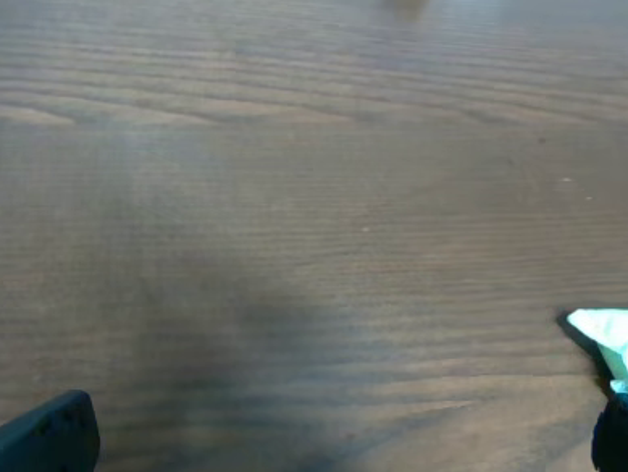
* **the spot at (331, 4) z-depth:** 15.5 inches.
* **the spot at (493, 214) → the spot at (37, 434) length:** 10.0 inches.
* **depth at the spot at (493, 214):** 11.4 inches.
